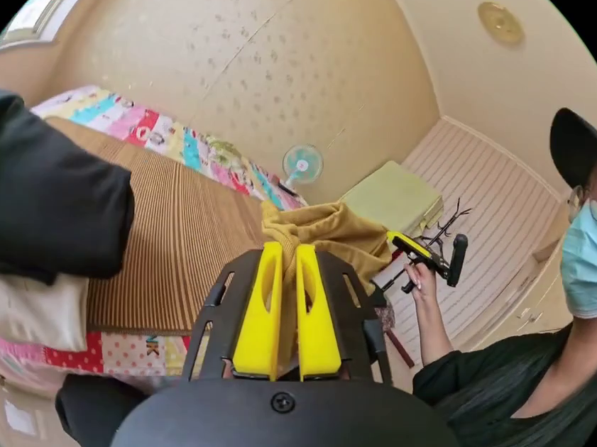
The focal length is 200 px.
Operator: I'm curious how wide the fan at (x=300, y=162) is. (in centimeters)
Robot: In reality, the fan at (x=300, y=162) is 35.2 cm wide.
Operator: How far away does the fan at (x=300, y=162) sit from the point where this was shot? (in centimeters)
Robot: From the viewpoint of this photo, the fan at (x=300, y=162) is 171.9 cm away.
